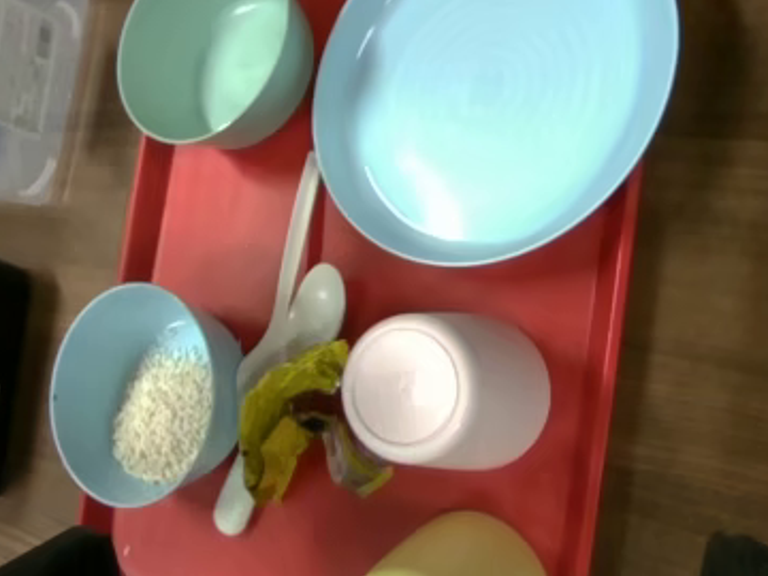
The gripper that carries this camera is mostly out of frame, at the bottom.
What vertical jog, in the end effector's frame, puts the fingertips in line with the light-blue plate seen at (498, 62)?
1.6 inches up
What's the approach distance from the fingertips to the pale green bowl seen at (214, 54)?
15.1 inches
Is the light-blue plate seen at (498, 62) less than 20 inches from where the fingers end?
yep
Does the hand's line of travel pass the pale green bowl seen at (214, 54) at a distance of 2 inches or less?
nope
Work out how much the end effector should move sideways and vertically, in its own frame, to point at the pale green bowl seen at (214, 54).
4.9 inches left, 1.5 inches up
